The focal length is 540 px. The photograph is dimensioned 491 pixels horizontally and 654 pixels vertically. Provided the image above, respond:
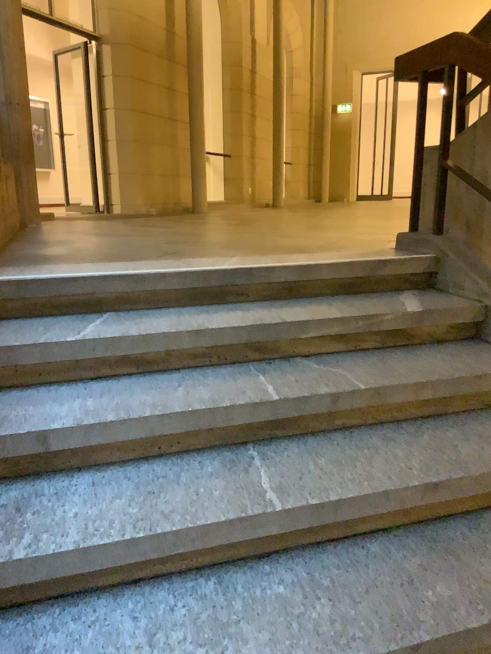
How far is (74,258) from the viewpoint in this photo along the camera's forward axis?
241 centimetres

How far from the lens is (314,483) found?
4.74 feet

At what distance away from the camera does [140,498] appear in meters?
1.38

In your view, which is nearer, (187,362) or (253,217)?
(187,362)

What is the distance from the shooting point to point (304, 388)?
170cm

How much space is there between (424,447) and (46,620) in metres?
1.12

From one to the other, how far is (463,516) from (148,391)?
3.26ft

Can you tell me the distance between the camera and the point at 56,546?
3.94 ft

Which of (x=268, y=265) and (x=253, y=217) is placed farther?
(x=253, y=217)

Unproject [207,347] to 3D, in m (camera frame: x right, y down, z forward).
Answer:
(-0.13, 0.10, 1.90)

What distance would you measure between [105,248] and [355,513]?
6.22ft

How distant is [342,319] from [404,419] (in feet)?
1.42

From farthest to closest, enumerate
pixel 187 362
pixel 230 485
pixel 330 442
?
pixel 187 362 > pixel 330 442 > pixel 230 485

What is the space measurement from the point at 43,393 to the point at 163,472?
471 millimetres

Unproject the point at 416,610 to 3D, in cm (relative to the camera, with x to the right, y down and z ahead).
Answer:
(38, 65, 121)

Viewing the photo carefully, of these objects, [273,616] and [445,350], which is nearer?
[273,616]

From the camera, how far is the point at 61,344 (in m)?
1.73

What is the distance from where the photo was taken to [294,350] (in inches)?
78.6

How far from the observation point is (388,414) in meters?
1.78

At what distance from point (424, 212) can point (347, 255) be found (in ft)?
1.69

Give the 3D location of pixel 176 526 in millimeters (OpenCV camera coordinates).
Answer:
(-160, 486, 1279)

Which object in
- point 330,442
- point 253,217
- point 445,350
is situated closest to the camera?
point 330,442

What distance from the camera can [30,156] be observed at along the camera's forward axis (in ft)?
14.2
